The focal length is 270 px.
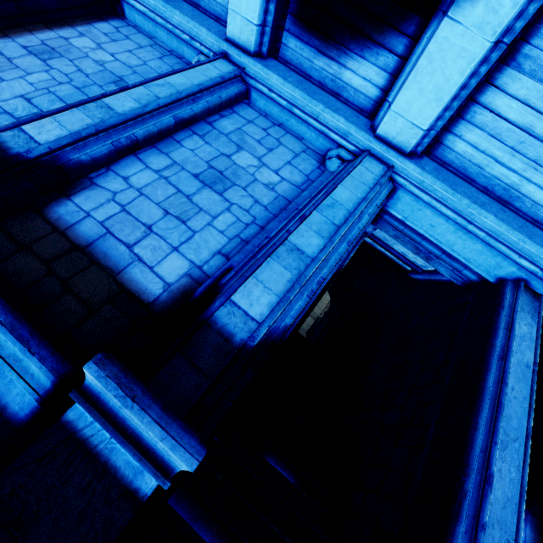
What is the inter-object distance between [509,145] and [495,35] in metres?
1.51

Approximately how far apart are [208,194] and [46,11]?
188 inches

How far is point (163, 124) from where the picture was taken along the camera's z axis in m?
3.84

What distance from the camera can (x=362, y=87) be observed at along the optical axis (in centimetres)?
444

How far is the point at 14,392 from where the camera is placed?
2045 mm

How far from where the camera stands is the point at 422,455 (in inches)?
132

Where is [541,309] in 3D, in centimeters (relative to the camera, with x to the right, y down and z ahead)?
(393, 55, 395)

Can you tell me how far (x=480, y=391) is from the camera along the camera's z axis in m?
3.26

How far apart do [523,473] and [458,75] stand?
448 centimetres

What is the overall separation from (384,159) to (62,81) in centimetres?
507

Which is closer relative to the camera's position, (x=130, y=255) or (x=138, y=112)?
(x=130, y=255)

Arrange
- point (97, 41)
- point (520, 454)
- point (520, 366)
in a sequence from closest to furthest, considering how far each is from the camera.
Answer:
point (520, 454) < point (520, 366) < point (97, 41)

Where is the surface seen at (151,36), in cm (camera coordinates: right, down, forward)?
(-233, -458, 528)

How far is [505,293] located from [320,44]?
192 inches

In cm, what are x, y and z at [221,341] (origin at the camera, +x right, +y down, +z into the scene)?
(-44, 62, 240)

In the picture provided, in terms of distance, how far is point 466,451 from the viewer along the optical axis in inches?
114

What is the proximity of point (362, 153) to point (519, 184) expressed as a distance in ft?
7.67

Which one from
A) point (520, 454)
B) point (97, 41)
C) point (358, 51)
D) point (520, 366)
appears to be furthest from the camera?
point (97, 41)

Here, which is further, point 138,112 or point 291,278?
point 138,112

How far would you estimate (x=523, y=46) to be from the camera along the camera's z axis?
3.21 m

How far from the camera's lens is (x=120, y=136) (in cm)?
348

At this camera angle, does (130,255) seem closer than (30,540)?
No

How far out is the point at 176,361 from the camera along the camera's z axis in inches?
88.0
